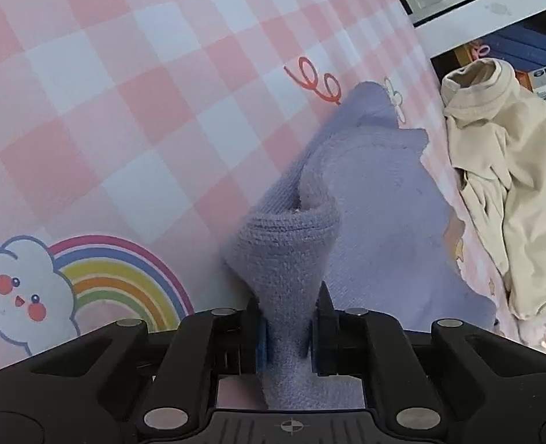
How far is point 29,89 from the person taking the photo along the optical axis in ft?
0.380

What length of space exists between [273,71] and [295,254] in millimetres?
114

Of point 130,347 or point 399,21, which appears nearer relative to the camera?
point 130,347

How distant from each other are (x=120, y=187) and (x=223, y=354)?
0.068 m

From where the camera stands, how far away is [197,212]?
15.8 cm

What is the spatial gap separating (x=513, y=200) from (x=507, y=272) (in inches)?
3.43

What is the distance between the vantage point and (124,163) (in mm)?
139

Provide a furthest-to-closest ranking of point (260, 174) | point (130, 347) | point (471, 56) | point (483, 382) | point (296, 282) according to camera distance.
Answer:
point (471, 56), point (260, 174), point (296, 282), point (130, 347), point (483, 382)

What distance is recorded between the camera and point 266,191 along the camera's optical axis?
0.189m

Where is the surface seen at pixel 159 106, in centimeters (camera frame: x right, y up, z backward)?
(-4.3, 4.3, -15.4)

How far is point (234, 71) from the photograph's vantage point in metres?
0.189

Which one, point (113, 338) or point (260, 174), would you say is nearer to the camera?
point (113, 338)

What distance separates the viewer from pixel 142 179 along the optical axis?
14.3 centimetres

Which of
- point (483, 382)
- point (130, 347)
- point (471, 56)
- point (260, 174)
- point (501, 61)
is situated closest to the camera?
point (483, 382)

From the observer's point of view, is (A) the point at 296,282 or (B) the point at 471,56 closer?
(A) the point at 296,282

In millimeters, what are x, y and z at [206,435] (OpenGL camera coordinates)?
(-10, -32, -59)

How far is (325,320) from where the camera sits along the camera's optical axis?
0.361ft

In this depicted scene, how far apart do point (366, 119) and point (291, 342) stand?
0.555 feet

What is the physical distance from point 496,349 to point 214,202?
115 millimetres

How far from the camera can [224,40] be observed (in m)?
0.188

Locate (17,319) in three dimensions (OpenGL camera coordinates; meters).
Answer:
(-0.071, -0.028, -0.102)

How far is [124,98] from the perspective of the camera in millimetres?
143

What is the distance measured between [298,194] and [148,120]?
79mm
